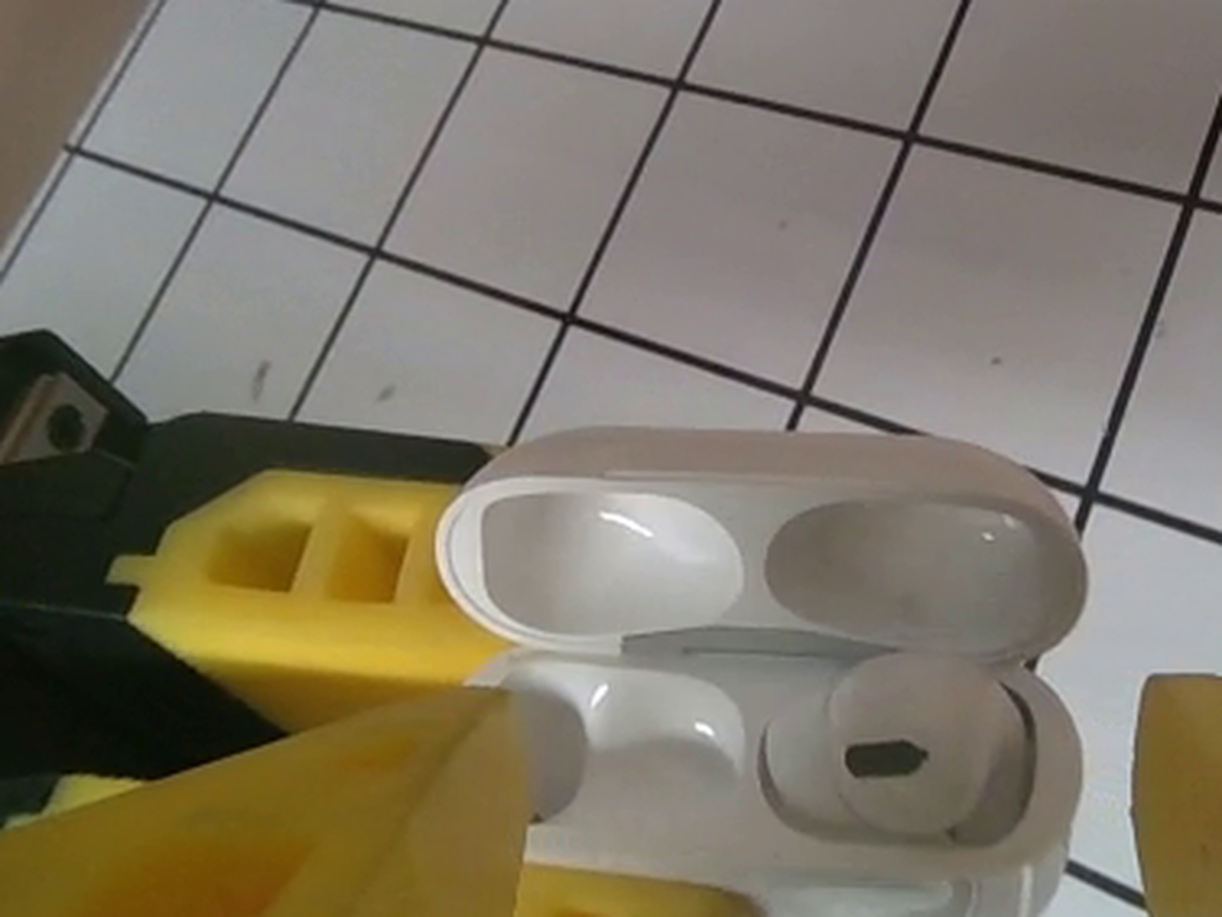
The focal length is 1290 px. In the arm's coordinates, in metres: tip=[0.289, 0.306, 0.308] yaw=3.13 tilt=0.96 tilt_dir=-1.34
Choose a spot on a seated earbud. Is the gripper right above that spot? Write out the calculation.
Seated earbud: pixel (888, 756)
Spot straight below the gripper: (910, 773)
Error right in the picture ≈ -0.002 m
Error up in the picture ≈ 0.002 m
Picture right, in the arm's axes = (cos(yaw), sin(yaw)) = (cos(3.13), sin(3.13)) = (-1.000, 0.012)
Picture up, in the arm's axes = (-sin(yaw), cos(yaw)) = (-0.012, -1.000)
Move = error right × picture right + error up × picture up = -0.002 × (-1.000, 0.012) + 0.002 × (-0.012, -1.000) = (0.002, -0.002) m
Target = tip + move = (0.289, 0.306) + (0.002, -0.002) = (0.291, 0.304) m
Length of the move = √(0.002² + (-0.002)²) = 0.003 m
Lined up (within 0.02 m)? 0.003 < 0.02, so yes
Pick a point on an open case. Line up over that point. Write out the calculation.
Open case: pixel (801, 765)
Spot straight below the gripper: (910, 773)
Error right in the picture ≈ -0.011 m
Error up in the picture ≈ 0.001 m
Picture right, in the arm's axes = (cos(yaw), sin(yaw)) = (cos(3.13), sin(3.13)) = (-1.000, 0.012)
Picture up, in the arm's axes = (-sin(yaw), cos(yaw)) = (-0.012, -1.000)
Move = error right × picture right + error up × picture up = -0.011 × (-1.000, 0.012) + 0.001 × (-0.012, -1.000) = (0.011, -0.001) m
Target = tip + move = (0.289, 0.306) + (0.011, -0.001) = (0.300, 0.305) m
Length of the move = √(0.011² + (-0.001)²) = 0.011 m
Lined up before moving (within 0.02 m)? 0.011 < 0.02, so yes
